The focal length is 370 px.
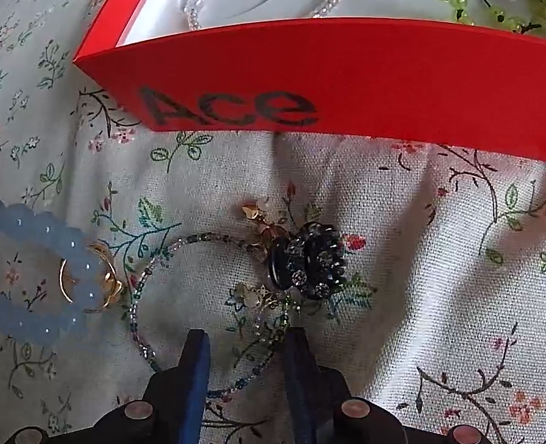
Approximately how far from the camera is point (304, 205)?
130mm

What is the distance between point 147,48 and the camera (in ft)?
0.33

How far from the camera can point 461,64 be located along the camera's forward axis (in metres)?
0.08

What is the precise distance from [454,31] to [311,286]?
84 millimetres

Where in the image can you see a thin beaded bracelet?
(156, 304)

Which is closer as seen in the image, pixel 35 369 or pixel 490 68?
pixel 490 68

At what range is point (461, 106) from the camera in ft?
0.32

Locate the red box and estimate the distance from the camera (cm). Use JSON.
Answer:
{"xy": [366, 94], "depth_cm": 10.5}

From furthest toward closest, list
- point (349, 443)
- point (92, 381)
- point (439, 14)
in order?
point (92, 381) → point (439, 14) → point (349, 443)

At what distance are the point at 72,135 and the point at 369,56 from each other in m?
0.15

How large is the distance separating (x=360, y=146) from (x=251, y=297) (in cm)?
6.5

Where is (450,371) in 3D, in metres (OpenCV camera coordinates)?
(0.055, 0.044, 0.098)

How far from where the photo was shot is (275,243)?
12.2 centimetres

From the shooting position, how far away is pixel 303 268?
11.6 cm

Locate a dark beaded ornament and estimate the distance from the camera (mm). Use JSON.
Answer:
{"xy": [306, 268], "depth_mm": 115}

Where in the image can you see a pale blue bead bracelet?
[6, 268]

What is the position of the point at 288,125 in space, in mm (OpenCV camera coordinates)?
(6, -36, 134)

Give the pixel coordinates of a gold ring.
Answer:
[90,277]

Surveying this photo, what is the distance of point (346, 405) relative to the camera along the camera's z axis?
3.03 inches

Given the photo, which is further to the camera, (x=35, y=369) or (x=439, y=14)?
(x=35, y=369)

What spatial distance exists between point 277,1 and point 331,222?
0.272 ft

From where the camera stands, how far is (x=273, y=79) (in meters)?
0.11
